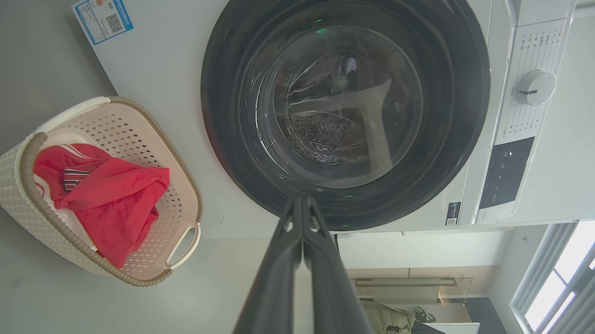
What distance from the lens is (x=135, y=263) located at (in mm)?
374

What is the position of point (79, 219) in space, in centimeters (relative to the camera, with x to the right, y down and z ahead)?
(-30.7, 7.9, 31.2)

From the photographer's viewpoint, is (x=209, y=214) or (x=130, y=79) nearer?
(x=130, y=79)

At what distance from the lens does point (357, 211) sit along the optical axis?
419 millimetres

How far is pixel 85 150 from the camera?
0.361 metres

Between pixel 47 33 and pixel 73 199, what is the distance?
0.994ft

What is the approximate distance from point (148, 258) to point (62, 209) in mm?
148

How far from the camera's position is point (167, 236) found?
0.420 meters

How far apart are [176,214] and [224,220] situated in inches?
5.49

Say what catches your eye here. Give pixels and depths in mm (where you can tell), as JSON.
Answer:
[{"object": "basket", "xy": [183, 185], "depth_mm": 454}, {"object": "door", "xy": [223, 116]}]

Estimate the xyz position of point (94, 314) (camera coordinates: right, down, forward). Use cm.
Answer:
(-35.7, 26.7, 38.6)

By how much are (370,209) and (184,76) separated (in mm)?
401

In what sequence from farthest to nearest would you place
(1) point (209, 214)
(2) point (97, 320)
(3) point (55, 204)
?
(1) point (209, 214) > (2) point (97, 320) > (3) point (55, 204)

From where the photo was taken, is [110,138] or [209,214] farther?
[209,214]

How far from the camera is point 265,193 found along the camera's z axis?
458mm

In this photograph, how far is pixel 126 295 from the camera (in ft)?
1.482

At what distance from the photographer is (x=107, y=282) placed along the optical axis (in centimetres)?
41.8

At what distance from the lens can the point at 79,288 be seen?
1.214 ft
